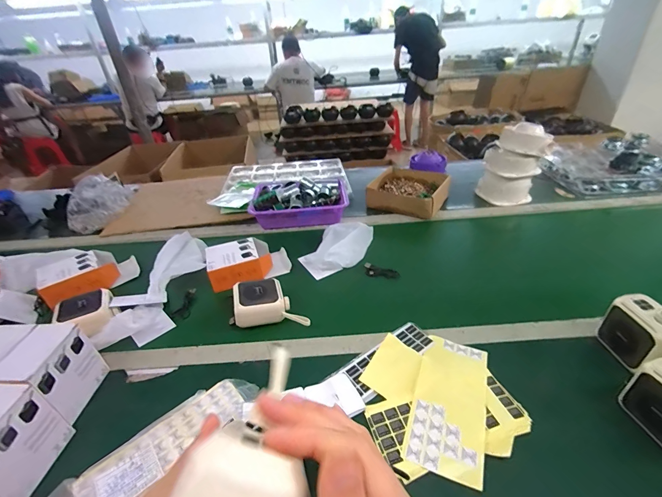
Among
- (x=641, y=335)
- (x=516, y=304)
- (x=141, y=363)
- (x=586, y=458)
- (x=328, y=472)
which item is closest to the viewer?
(x=328, y=472)

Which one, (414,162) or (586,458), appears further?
(414,162)

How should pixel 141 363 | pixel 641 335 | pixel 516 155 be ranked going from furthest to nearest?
pixel 516 155
pixel 141 363
pixel 641 335

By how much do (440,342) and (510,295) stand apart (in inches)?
29.43

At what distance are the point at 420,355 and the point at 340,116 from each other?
2.271 m

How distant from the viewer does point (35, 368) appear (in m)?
0.417

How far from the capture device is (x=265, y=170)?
4.271 ft

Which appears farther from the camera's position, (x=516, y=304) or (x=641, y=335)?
(x=516, y=304)

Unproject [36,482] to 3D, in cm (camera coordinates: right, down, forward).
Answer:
(-36.8, 29.3, 39.9)

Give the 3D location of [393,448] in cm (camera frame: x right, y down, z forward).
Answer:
(7.9, 25.6, 40.7)

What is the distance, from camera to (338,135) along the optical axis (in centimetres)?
248.2

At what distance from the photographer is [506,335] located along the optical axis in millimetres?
547

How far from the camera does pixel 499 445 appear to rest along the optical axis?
40.2 centimetres

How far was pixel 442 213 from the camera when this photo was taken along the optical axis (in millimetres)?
934

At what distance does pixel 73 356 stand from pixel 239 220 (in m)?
0.558

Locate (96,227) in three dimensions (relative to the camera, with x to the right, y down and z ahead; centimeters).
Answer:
(-70.7, -6.4, 96.1)

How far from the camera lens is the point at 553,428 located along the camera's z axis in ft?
1.371

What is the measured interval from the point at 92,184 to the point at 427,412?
1180 millimetres

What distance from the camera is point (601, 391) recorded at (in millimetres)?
452

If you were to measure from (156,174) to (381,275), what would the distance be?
4.791 ft

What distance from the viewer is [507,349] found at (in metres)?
0.522

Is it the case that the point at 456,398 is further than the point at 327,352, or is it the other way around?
the point at 327,352

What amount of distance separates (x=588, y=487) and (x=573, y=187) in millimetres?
956
